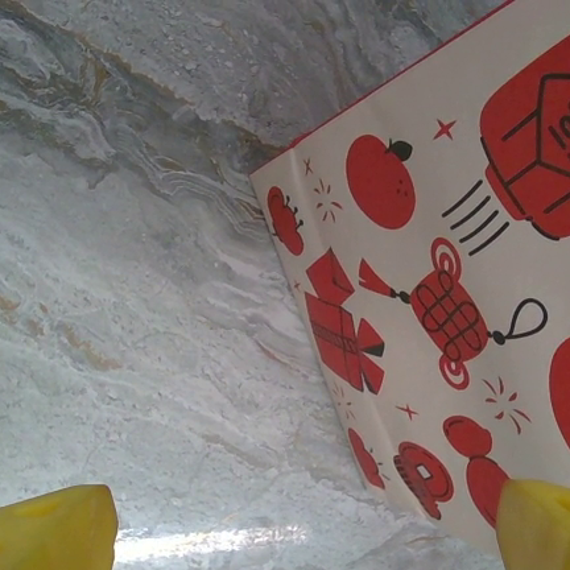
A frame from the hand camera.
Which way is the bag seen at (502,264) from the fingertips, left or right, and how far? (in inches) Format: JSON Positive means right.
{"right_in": 2.7}
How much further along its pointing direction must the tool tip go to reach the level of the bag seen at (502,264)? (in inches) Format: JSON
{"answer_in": 3.9}
